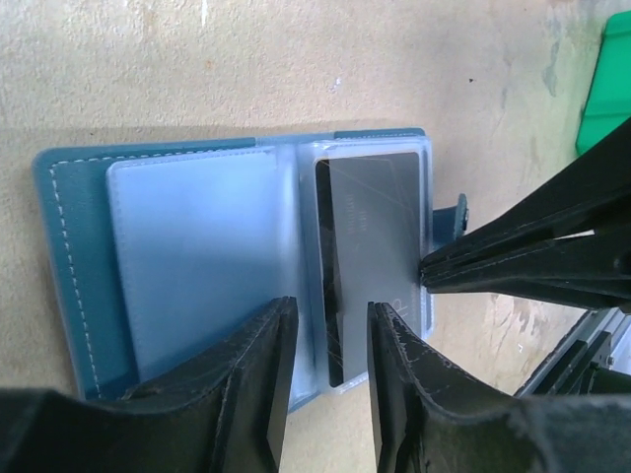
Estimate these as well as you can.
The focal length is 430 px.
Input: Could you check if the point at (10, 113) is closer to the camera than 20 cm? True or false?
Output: True.
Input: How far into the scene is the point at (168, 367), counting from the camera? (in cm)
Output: Approx. 12.2 cm.
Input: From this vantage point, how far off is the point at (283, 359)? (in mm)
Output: Approx. 138 mm.
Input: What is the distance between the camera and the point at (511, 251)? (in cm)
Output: Approx. 15.4 cm.
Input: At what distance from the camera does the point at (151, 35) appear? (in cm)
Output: Approx. 12.0 cm.
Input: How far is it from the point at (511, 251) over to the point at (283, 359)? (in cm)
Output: Approx. 9.2 cm.
